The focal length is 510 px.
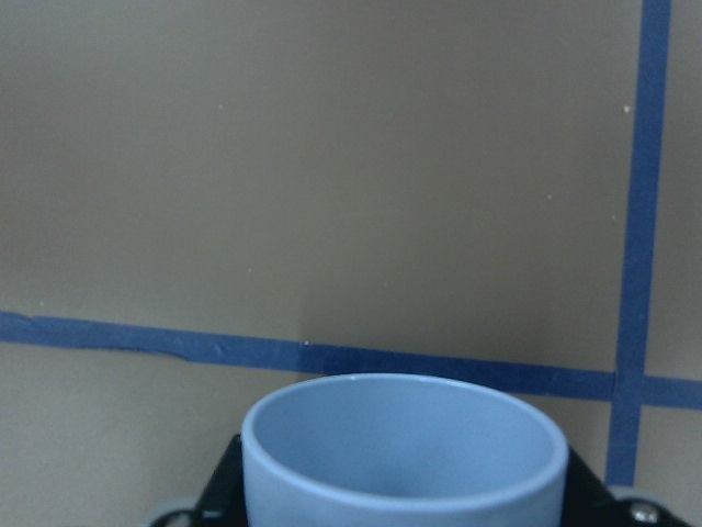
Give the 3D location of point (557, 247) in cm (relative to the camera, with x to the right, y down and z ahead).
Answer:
(6.8, -0.6, 16.9)

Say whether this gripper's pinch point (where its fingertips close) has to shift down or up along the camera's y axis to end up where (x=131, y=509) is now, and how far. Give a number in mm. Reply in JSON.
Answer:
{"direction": "down", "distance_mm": 22}

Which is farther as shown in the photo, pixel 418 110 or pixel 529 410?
pixel 418 110

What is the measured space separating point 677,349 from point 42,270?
0.211 metres

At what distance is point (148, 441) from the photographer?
0.165 m

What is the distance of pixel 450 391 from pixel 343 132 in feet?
0.292

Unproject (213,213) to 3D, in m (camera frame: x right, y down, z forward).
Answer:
(-0.046, -0.017, 0.167)

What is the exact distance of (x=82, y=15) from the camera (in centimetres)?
16.6

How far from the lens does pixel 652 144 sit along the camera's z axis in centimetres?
17.0

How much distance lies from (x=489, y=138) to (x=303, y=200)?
6.5 cm

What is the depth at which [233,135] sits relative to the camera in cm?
16.7

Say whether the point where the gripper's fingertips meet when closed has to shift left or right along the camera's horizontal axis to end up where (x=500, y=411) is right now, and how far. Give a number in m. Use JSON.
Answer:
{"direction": "right", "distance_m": 0.030}

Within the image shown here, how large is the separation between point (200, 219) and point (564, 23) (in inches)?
5.40

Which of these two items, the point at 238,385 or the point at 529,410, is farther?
the point at 238,385

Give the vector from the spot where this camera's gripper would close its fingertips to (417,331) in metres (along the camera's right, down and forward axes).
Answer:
(0.009, -0.036, 0.008)

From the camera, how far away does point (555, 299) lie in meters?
0.169

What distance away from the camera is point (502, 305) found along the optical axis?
16.9cm

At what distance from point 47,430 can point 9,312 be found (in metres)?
0.041

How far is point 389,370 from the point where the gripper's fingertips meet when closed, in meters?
0.024

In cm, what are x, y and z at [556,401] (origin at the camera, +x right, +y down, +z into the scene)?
(6.8, 4.5, 16.9)

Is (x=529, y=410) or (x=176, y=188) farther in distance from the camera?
(x=176, y=188)

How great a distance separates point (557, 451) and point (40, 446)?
158mm

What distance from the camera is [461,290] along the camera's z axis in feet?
0.553

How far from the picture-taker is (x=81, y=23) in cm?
16.6

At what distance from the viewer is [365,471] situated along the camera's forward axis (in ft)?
0.463
